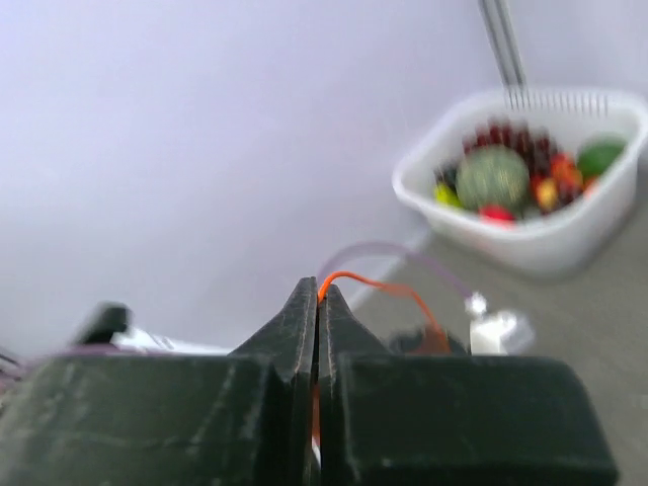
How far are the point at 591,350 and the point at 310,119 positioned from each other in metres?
0.531

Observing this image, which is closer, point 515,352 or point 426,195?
point 515,352

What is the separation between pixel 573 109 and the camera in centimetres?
62.2

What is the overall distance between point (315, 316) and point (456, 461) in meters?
0.079

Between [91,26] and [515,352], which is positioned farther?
[91,26]

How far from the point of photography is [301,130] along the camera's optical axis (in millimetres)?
669

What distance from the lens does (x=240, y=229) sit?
2.303ft

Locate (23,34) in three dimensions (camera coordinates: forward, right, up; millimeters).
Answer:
(481, -369, 254)

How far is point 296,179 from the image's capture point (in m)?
0.703

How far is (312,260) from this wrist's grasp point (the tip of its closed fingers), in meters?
0.641

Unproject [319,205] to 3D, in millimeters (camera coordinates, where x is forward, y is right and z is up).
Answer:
(743, -11, 70)

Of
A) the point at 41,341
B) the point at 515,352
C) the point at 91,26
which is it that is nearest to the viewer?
the point at 515,352

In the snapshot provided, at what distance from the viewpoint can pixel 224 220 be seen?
26.91 inches

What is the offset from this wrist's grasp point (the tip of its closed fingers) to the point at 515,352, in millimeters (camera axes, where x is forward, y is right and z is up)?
(252, 197, -94)

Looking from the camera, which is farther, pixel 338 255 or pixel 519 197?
pixel 338 255

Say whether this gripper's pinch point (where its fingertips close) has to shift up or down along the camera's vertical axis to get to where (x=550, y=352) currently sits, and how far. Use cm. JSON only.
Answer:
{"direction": "down", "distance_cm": 13.1}

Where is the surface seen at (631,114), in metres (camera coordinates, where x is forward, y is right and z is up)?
(0.539, 0.420, 0.175)

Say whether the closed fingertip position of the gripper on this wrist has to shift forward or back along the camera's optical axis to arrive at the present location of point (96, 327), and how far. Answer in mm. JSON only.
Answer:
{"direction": "forward", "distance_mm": 199}

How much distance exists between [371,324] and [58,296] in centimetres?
52.7

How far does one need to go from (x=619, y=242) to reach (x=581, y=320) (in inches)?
5.58

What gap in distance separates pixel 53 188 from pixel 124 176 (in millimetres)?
95

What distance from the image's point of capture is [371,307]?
760mm

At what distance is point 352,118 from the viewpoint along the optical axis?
69.6 centimetres

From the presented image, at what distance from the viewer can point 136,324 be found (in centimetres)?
70.3

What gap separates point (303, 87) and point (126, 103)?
265mm

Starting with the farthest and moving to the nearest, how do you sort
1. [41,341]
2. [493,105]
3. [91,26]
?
[493,105], [41,341], [91,26]

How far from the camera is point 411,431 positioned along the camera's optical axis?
0.102 ft
